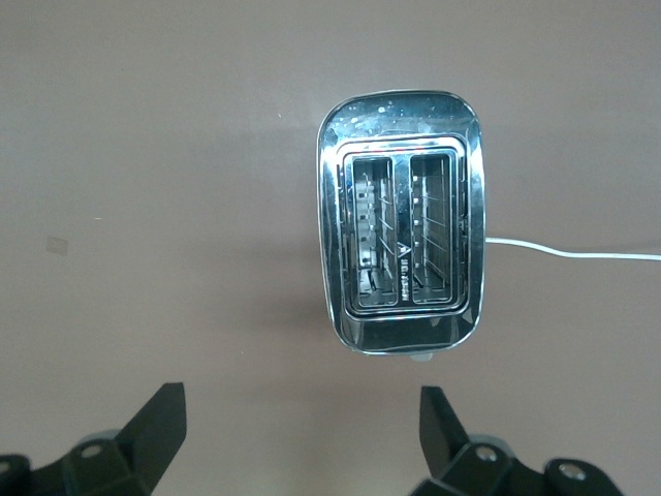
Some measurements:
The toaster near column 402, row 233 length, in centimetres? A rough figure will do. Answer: Roughly 25 cm at its longest.
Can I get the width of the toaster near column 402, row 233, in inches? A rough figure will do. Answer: My estimate is 6 in.
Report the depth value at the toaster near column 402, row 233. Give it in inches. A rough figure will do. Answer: Estimated at 15 in.
